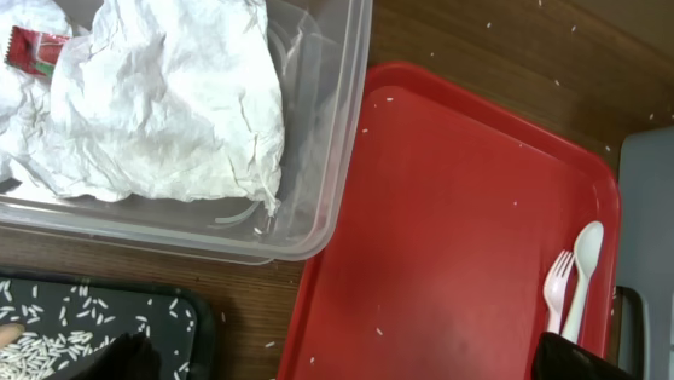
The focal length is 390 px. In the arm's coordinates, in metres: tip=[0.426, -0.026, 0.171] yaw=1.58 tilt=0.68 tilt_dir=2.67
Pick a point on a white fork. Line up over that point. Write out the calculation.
White fork: at (556, 281)
Going straight down, the gripper lands at: (249, 296)
Gap right in the image ~ 0.270 m
Gap up in the image ~ 0.009 m
Image right, in the arm's axes = (cos(yaw), sin(yaw)) = (cos(1.58), sin(1.58)) = (-0.009, 1.000)
Image up, in the arm's axes = (-sin(yaw), cos(yaw)) = (-1.000, -0.009)
Move = gap right * image right + gap up * image up = 0.270 * (-0.009, 1.000) + 0.009 * (-1.000, -0.009) = (-0.011, 0.270) m
Target = tip + move = (0.426, -0.026) + (-0.011, 0.270) = (0.415, 0.244) m
Distance to move = sqrt((-0.011)**2 + 0.270**2) = 0.270 m
Lined up already (within 0.02 m)? 0.270 >= 0.02, so no
